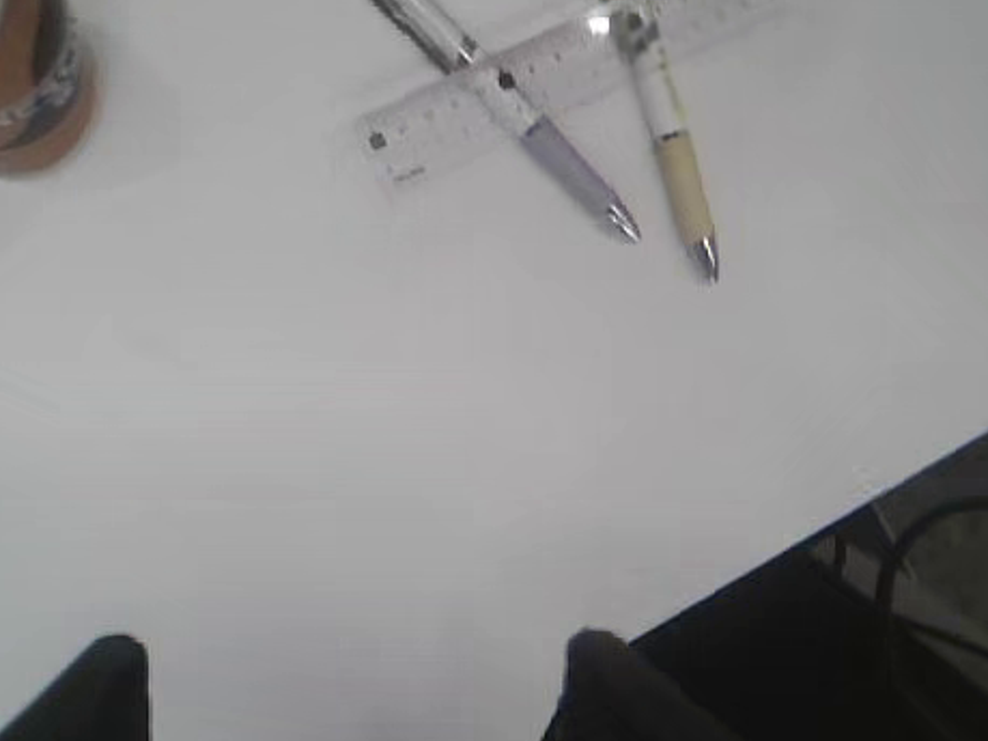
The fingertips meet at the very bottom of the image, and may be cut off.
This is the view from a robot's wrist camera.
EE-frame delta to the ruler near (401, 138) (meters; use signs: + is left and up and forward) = (-0.019, +0.035, +0.283)
